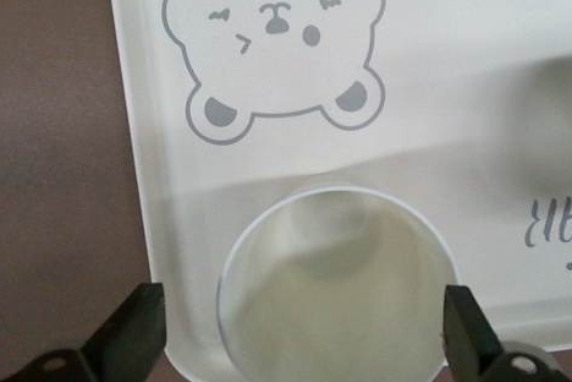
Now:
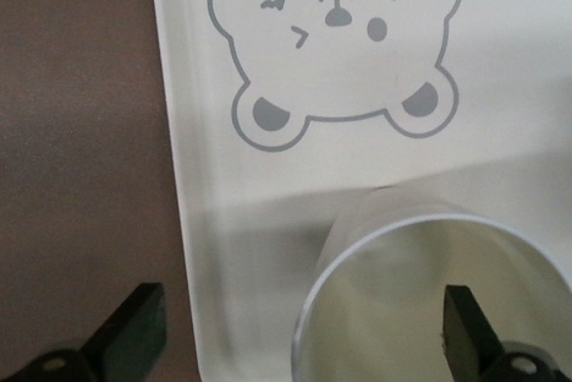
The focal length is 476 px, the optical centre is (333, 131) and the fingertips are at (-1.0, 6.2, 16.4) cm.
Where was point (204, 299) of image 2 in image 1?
[165, 278]
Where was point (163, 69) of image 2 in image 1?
[122, 75]
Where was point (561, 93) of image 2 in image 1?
[476, 88]
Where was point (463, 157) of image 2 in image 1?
[391, 146]
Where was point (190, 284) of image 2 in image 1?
[151, 267]
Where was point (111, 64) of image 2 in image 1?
[79, 70]
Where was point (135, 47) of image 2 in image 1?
[98, 55]
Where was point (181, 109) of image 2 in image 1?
[140, 110]
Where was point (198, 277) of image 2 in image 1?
[159, 259]
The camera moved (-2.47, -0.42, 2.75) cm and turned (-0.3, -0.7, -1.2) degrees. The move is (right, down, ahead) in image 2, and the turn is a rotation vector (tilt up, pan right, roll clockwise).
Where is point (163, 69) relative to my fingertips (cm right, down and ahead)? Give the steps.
Same point in image 1: (122, 75)
Lens distortion: small
Corrected for the turn = (122, 75) rotated by (0.3, 0.7, 1.2) degrees = (130, 68)
Shift in x = 130 − 163 = -33 px
Pixels from centre = 130 − 333 = -203 px
Depth = (focal length × move right − pixels from centre × move ahead) ÷ shift = (476 × (-2.47) − (-203) × 2.75) ÷ (-33) = (-1175.72 − (-558.25)) ÷ (-33) = -617.47 ÷ (-33) = 18.7 cm
Right of the camera = (x − centre x) × depth ÷ focal length = (163 − 333) × 18.7 ÷ 476 = -6.7 cm
Down from the camera = (y − centre y) × depth ÷ focal length = (69 − 131) × 18.7 ÷ 476 = -2.4 cm
Offset = (right, down, depth) − fingertips = (-6.7, -2.4, 18.7) − (-1.0, 6.2, 16.4) = (-5.7, -8.6, 2.3) cm
Would the fingertips close on that exact spot? no
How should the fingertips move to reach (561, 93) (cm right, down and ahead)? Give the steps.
Same point in image 1: (476, 88)
Lens distortion: small
Corrected for the turn = (476, 88) rotated by (0.3, 0.7, 1.2) degrees = (483, 88)
Shift in x = 483 − 561 = -78 px
Pixels from centre = 483 − 333 = 150 px
Depth = (focal length × move right − pixels from centre × move ahead) ÷ shift = (476 × (-2.47) − 150 × 2.75) ÷ (-78) = (-1175.72 − 412.5) ÷ (-78) = -1588.22 ÷ (-78) = 20.4 cm
Right of the camera = (x − centre x) × depth ÷ focal length = (561 − 333) × 20.4 ÷ 476 = 9.8 cm
Down from the camera = (y − centre y) × depth ÷ focal length = (93 − 131) × 20.4 ÷ 476 = -1.6 cm
Offset = (right, down, depth) − fingertips = (9.8, -1.6, 20.4) − (-1.0, 6.2, 16.4) = (10.8, -7.8, 4.0) cm
Would the fingertips close on that exact spot? no
